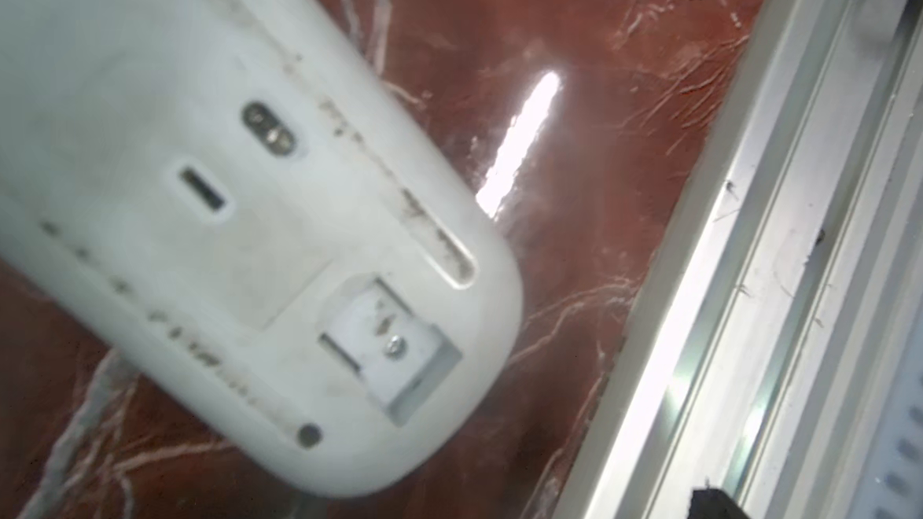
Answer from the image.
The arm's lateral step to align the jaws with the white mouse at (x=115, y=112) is 0.05m to the left.
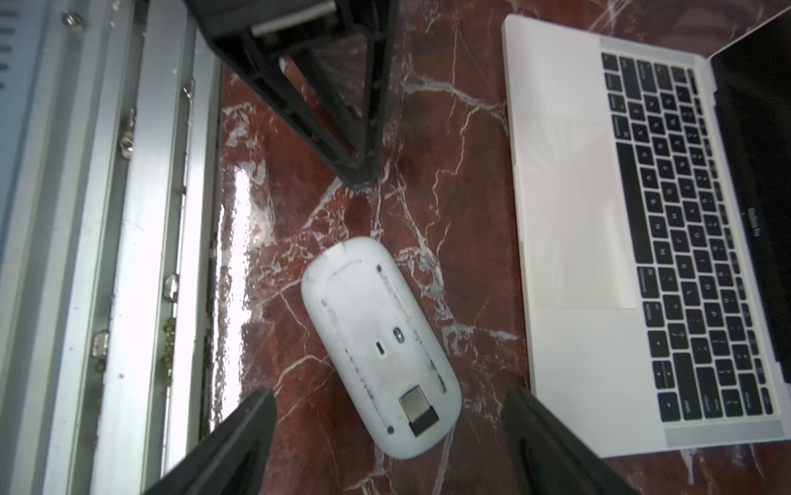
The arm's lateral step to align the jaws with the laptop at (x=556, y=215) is 0.12m to the right.
